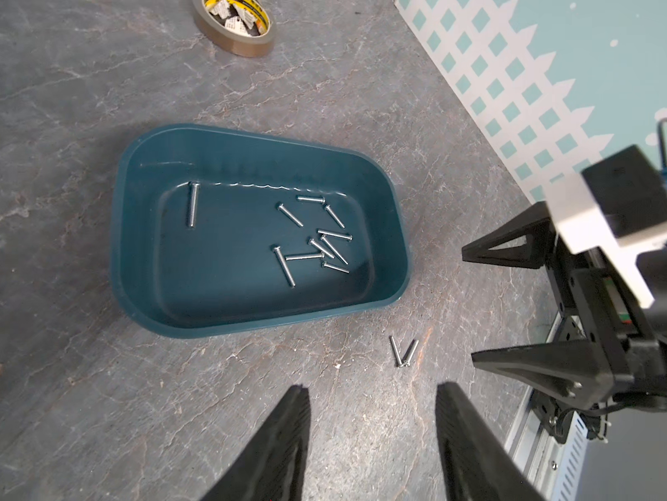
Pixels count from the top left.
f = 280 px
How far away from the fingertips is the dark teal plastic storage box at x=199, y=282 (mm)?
Around 217 mm, I'd say.

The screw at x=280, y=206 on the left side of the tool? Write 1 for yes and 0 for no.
1

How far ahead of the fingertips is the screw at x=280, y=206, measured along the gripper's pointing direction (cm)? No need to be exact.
Approx. 23 cm.

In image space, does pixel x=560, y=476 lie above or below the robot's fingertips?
Pixel x=560, y=476 appears below the robot's fingertips in the 2D image.

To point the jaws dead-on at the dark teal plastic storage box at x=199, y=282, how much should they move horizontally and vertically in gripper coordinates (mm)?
The gripper should go 151 mm to the left and 55 mm down.

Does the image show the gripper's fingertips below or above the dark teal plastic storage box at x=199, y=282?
The gripper's fingertips appear below the dark teal plastic storage box at x=199, y=282 in the image.

